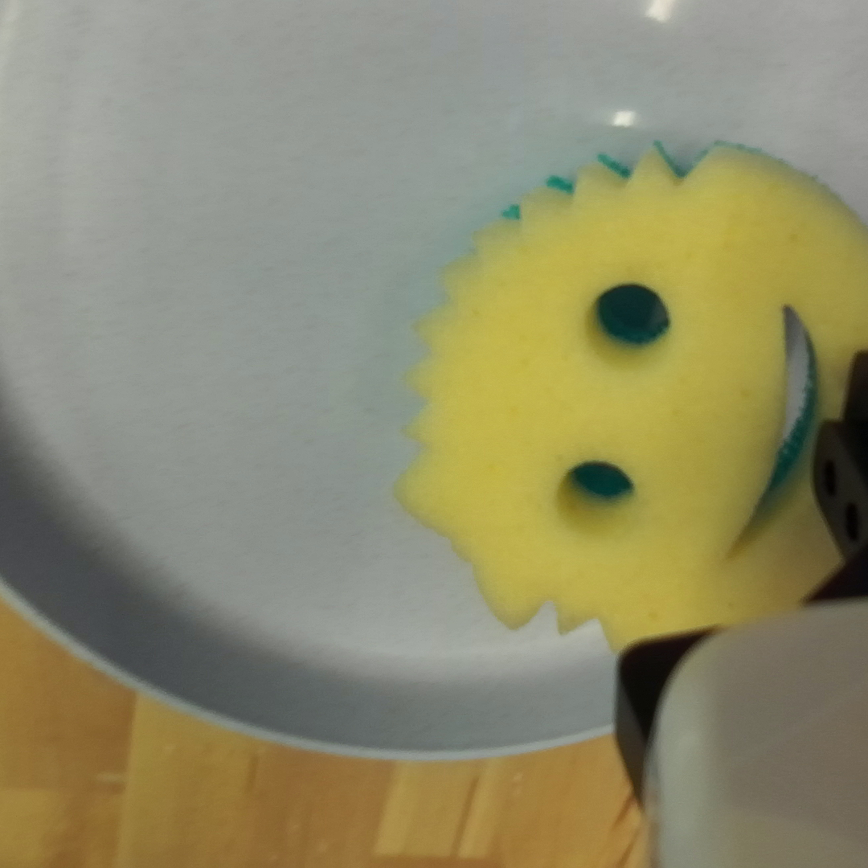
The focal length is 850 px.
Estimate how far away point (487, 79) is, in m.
0.179
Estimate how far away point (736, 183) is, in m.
0.150
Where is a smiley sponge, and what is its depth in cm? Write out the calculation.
Position in the image: (603, 481)
Edges: (559, 626), (736, 148)
Span in pixels = sqrt((736 - 559)^2 + (626 - 148)^2) = 510 px
Actual span ≈ 9.8 cm
Distance from the camera = focal length * actual span / span in pixels = 850 * 9.8 / 510 = 16.3 cm
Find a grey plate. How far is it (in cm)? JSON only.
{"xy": [143, 197], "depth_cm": 17.6}
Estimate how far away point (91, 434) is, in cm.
19.2
